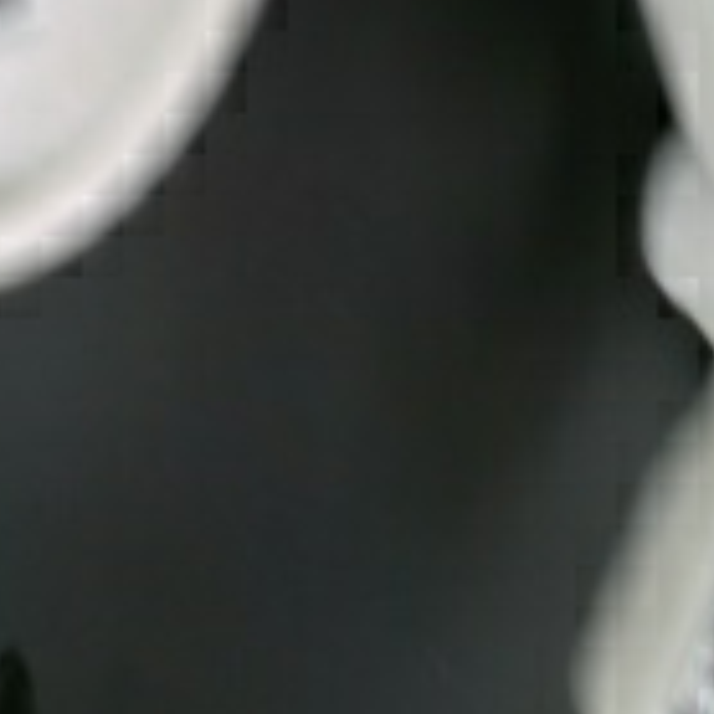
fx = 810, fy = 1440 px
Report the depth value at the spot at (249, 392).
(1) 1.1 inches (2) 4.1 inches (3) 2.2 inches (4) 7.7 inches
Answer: (4) 7.7 inches
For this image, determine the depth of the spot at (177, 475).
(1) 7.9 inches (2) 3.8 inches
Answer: (1) 7.9 inches
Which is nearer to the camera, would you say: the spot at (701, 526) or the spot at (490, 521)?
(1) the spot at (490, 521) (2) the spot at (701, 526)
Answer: (2) the spot at (701, 526)
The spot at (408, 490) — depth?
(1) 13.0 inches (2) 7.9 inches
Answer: (2) 7.9 inches
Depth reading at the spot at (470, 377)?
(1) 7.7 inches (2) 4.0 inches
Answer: (1) 7.7 inches
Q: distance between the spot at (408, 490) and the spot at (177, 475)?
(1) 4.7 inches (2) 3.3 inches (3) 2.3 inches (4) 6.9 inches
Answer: (3) 2.3 inches
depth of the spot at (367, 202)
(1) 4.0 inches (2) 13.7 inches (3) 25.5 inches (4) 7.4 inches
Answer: (4) 7.4 inches
